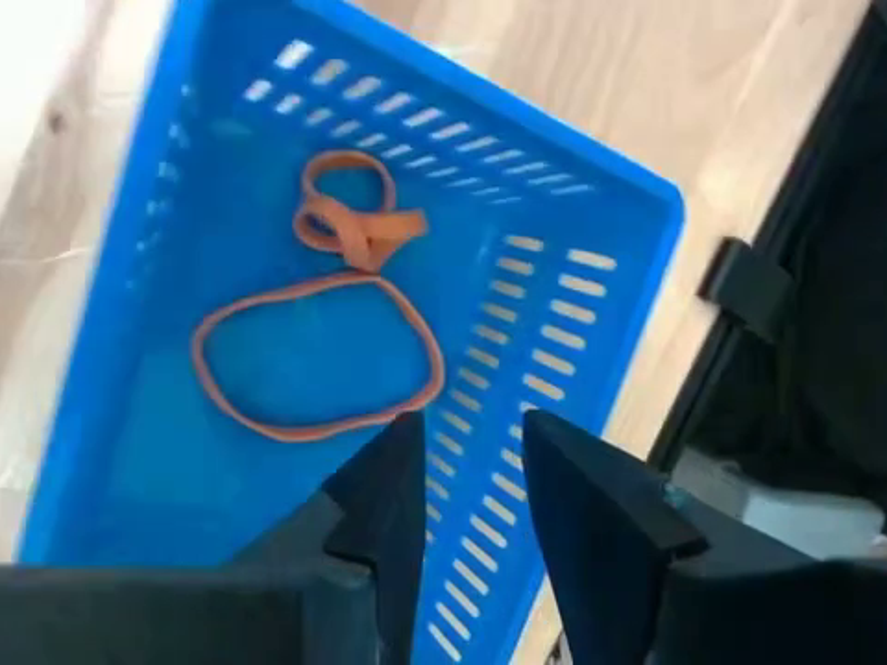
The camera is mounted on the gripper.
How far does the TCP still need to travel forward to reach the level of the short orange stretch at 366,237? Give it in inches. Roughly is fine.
about 2 inches
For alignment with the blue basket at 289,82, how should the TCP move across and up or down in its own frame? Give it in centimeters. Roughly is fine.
left 4 centimeters; up 6 centimeters
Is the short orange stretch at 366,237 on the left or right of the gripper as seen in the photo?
left
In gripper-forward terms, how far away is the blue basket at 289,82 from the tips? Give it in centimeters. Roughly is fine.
about 3 centimeters
